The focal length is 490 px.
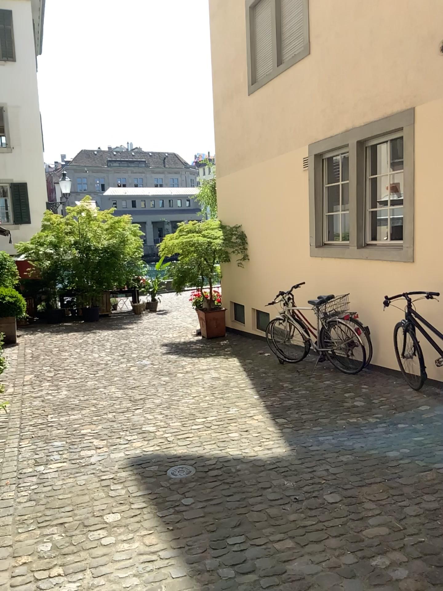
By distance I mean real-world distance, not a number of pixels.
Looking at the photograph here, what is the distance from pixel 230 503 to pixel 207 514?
0.55 feet

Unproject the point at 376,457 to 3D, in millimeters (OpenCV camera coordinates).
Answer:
(1039, 1104, 3334)

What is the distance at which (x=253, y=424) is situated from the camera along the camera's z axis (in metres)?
4.07

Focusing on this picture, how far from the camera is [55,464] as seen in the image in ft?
11.2

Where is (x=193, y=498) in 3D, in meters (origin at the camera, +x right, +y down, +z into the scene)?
(-0.16, 1.17, 2.81)

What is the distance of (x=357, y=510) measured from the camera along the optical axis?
262 centimetres

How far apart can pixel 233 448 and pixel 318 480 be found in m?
0.76

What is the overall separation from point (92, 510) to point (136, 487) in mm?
322

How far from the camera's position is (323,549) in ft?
7.48

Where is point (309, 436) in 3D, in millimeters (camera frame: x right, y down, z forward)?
(665, 1093, 3781)

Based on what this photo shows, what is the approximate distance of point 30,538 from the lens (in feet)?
8.18

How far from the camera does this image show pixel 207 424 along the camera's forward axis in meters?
4.08

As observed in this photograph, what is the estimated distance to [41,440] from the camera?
387cm

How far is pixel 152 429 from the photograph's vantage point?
13.1ft

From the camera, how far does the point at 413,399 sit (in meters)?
4.64
